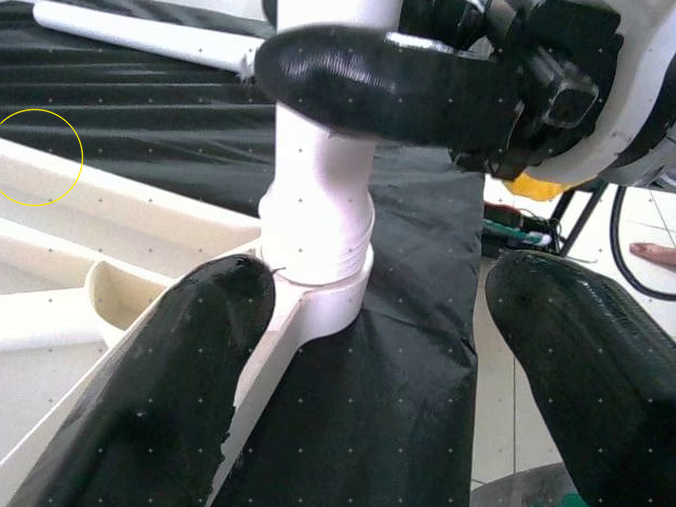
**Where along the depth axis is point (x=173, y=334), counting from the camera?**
~6.6 centimetres

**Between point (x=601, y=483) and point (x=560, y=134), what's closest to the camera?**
point (x=601, y=483)

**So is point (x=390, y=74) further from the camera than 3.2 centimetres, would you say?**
yes

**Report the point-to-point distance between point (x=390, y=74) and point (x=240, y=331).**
~5.5 centimetres

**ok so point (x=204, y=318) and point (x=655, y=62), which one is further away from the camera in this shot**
point (x=655, y=62)

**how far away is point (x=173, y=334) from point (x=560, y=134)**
~11.0 centimetres

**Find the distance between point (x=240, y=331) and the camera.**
~8.6 centimetres

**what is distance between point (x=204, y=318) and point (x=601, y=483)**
~6.7 centimetres

